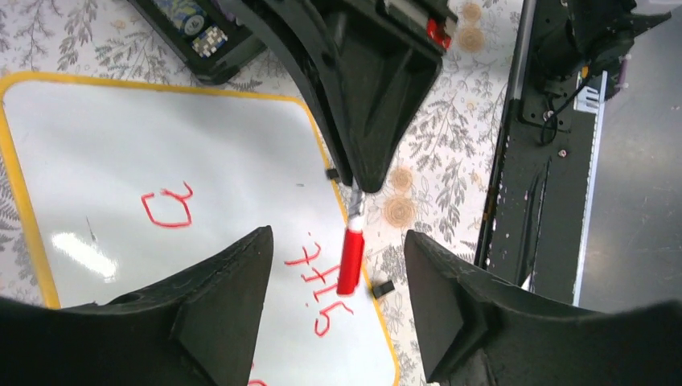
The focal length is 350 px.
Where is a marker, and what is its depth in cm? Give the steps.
Location: (354, 240)
Endpoints: (346, 295), (361, 189)
Span in the image = √((361 - 346)² + (295 - 189)²) = 107 px
Actual span ≈ 6.4 cm
Depth = focal length · actual span / span in the image = 350 · 6.4 / 107 = 20.9 cm
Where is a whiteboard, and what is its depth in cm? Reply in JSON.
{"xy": [154, 168], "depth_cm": 25.5}
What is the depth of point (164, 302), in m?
0.070
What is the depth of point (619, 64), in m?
0.483
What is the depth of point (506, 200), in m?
0.452
